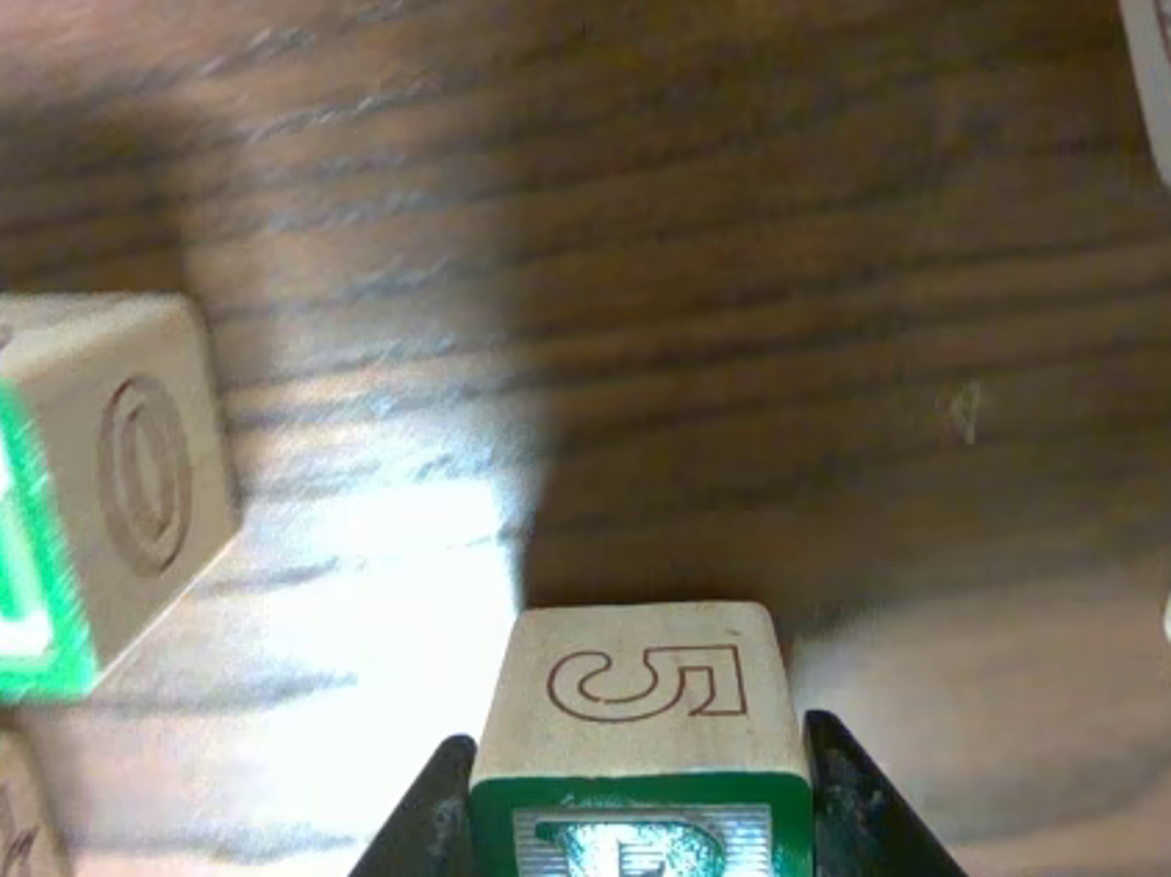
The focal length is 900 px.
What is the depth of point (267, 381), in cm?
10.0
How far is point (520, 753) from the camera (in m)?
0.079
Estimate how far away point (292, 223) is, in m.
0.094
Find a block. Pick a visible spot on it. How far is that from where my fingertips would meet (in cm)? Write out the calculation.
Where the fingertips would meet: at (613, 803), depth ~ 9.5 cm
Block: at (639, 778), depth ~ 7.6 cm
Ahead = object depth - fingertip depth = 7.6 - 9.5 = -1.9 cm
Right of the fingertips ~ 0.2 cm
Down from the fingertips ~ -0.9 cm
Total distance = sqrt(ahead**2 + right**2 + down**2) = sqrt((-1.9)**2 + 0.2**2 + (-0.9)**2) = 2.1 cm
